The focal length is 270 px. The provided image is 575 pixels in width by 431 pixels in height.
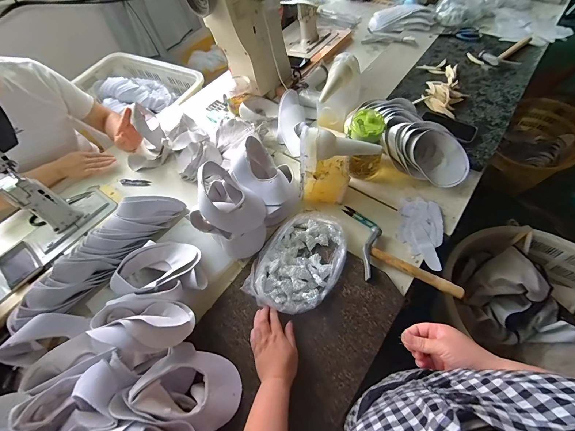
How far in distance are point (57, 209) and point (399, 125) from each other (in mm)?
944

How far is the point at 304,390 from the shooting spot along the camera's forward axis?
51.4 cm

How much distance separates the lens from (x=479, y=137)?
0.827 metres

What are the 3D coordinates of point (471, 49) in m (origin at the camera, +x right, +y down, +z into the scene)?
(0.711, -0.642, 1.050)

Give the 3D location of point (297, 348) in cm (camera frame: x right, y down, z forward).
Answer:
(2.0, 27.0, 55.1)

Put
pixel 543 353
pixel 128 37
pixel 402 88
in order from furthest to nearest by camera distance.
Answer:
pixel 128 37
pixel 402 88
pixel 543 353

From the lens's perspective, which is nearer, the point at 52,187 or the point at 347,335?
the point at 347,335

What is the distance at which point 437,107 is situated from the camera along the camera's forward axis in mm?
884

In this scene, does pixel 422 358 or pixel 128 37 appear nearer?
pixel 422 358

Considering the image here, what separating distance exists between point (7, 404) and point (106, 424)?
0.790 feet

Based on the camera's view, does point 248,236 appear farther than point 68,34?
No

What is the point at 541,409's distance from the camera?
21.4 centimetres

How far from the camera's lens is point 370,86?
3.321 ft

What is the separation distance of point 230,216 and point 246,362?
12.21 inches

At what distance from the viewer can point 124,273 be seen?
64.8 cm

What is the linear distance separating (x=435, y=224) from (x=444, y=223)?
1.02 inches

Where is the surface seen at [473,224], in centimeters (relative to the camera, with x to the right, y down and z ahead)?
(112.6, 5.6, 164.0)

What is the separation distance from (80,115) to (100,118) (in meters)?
0.059

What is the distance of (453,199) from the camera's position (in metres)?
0.728

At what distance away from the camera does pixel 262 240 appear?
0.676 metres

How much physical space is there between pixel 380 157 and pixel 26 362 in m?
0.956

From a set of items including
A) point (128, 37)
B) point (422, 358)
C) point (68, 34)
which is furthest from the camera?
point (128, 37)

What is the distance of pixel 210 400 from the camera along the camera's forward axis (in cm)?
48.3
